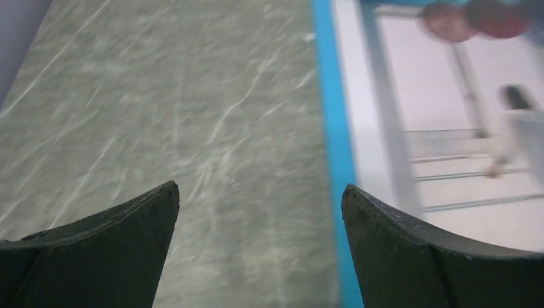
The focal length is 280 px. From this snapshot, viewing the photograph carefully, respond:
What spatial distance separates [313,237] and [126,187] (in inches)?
6.52

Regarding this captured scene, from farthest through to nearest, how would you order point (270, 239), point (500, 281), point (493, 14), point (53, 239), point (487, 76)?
point (493, 14)
point (487, 76)
point (270, 239)
point (53, 239)
point (500, 281)

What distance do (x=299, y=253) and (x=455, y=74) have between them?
0.730 feet

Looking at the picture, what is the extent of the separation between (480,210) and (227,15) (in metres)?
0.319

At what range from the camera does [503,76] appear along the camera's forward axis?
0.258 metres

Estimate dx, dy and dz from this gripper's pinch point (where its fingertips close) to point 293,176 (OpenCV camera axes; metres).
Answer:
(0.025, 0.001, 0.088)

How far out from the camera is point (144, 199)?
0.112 meters

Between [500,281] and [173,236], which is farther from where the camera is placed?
[173,236]

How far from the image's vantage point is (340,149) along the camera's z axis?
232 millimetres

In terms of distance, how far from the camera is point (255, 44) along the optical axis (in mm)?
304

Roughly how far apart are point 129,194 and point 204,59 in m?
0.158

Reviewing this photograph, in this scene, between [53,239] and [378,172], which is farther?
[378,172]

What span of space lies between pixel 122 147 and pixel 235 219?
13.0 centimetres

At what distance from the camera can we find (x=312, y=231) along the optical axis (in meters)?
0.218

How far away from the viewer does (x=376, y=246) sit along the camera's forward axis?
10.1 cm

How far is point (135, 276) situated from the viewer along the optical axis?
102mm

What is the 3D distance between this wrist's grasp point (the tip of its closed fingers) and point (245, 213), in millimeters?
84

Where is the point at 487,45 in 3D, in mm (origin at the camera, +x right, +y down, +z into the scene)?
(217, -110, 275)

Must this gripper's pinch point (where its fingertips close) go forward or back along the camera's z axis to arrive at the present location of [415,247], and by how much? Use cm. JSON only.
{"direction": "back", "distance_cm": 7.5}

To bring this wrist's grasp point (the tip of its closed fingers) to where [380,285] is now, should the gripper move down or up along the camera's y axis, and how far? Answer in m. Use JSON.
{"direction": "down", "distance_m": 0.028}

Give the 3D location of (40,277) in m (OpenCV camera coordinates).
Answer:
(-0.051, 0.027, 0.060)

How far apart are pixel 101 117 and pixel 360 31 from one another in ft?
0.923

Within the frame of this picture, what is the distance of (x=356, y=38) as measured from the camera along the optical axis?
0.287 meters

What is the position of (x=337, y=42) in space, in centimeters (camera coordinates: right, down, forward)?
(6.9, -11.7, 28.5)

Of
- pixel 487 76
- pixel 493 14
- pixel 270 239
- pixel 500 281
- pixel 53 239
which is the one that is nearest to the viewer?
pixel 500 281

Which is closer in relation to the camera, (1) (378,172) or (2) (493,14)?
(1) (378,172)

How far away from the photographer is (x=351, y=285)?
0.199 m
